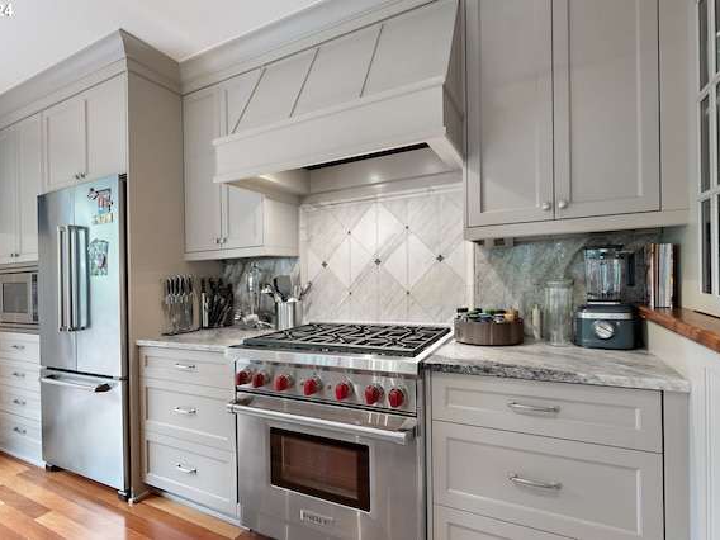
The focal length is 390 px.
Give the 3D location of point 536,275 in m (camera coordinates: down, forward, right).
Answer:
(0.03, 1.95, 0.89)

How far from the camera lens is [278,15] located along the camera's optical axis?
2.09 m

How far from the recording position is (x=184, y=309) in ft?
8.42

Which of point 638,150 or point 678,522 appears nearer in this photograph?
point 678,522

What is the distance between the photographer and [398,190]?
230 cm

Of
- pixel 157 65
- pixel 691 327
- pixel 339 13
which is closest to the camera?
pixel 691 327

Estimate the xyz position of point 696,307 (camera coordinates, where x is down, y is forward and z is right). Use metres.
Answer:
(0.13, 1.34, 1.17)

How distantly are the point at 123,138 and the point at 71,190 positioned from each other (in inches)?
21.0

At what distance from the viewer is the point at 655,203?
1.45 m

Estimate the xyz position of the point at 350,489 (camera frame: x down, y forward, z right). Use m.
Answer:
(0.93, 1.63, -0.04)

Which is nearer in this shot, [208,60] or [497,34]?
[497,34]

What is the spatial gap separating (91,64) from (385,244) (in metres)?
2.16

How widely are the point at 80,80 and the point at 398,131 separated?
230 centimetres

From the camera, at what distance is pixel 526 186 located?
1.66 m

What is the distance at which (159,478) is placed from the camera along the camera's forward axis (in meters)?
2.24

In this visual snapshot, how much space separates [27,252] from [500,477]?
11.4ft

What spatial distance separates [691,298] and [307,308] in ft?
6.47

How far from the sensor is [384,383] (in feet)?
5.08

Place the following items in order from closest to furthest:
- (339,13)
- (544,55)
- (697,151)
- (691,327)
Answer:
(691,327) → (697,151) → (544,55) → (339,13)

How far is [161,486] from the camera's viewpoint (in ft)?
7.31

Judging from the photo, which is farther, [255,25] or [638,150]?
[255,25]

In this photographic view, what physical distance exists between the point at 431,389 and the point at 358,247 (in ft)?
3.80

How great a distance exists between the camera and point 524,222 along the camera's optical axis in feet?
5.46
